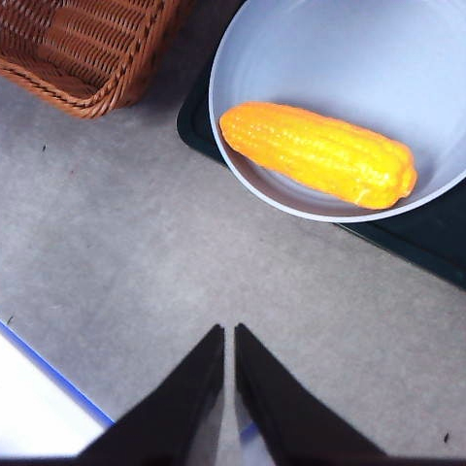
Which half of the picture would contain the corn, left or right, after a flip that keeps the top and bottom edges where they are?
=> left
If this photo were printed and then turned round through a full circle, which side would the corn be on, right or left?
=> right
